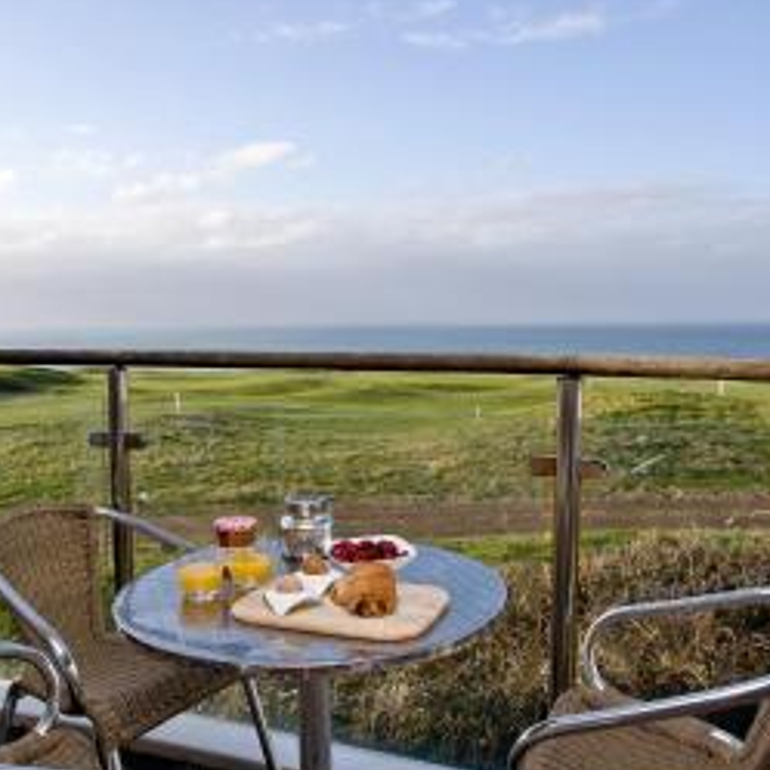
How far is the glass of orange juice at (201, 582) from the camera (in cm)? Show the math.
Edge pixels: (178, 581), (225, 581)
Physical size ~ 9.4 cm
Apparent size = 225 - 178 = 47 px
Focal length ~ 810 px
Depth = focal length * physical size / apparent size = 810 * 9.4 / 47 = 162.0 cm
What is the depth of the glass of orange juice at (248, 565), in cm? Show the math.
Edge pixels: (226, 568), (273, 569)
Physical size ~ 9.9 cm
Apparent size = sqrt((273 - 226)**2 + (569 - 568)**2) = 47 px
Depth = focal length * physical size / apparent size = 810 * 9.9 / 47 = 170.6 cm
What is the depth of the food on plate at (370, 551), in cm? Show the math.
Edge pixels: (329, 551), (410, 547)
Physical size ~ 17.5 cm
Apparent size = sqrt((410 - 329)**2 + (551 - 547)**2) = 81 px
Depth = focal length * physical size / apparent size = 810 * 17.5 / 81 = 175.0 cm
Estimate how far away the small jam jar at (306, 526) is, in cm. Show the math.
Edge pixels: (300, 491), (300, 560)
Physical size ~ 16.2 cm
Apparent size = 560 - 491 = 69 px
Depth = focal length * physical size / apparent size = 810 * 16.2 / 69 = 190.2 cm
